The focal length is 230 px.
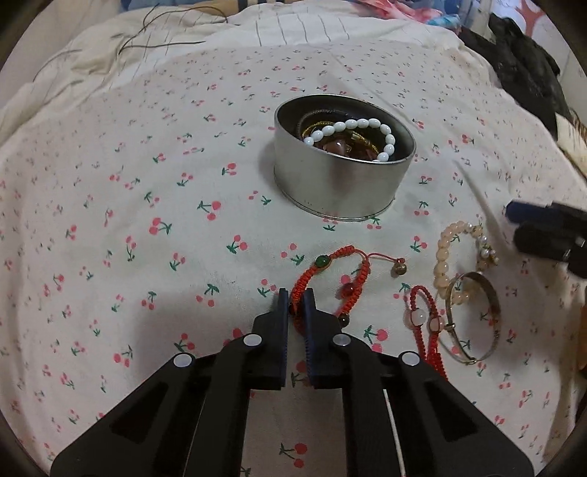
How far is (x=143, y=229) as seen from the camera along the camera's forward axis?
0.128m

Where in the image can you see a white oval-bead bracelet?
(352,134)

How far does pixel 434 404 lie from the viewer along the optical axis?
0.046m

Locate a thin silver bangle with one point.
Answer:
(477,319)

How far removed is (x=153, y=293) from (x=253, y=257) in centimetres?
6.5

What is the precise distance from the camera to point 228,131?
18.1 centimetres

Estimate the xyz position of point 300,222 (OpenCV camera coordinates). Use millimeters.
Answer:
(5, -10, 135)

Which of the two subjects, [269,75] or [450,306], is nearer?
[450,306]

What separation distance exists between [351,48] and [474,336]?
0.447m

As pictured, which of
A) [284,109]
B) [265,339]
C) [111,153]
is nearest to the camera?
[265,339]

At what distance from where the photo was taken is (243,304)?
0.112 m

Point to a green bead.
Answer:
[322, 262]

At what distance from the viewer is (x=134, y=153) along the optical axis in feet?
0.519

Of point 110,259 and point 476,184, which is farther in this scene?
point 476,184

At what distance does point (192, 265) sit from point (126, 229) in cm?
6.6

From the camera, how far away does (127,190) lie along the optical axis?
0.464ft

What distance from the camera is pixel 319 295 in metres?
0.114

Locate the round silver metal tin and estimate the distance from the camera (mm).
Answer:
[343, 187], 121 mm

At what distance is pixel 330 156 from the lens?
0.351 ft

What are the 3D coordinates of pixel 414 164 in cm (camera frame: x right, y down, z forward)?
(10.7, -6.5, 16.9)

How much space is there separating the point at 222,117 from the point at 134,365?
21.8 centimetres

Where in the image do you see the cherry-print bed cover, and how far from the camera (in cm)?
[147,220], 13.0 cm
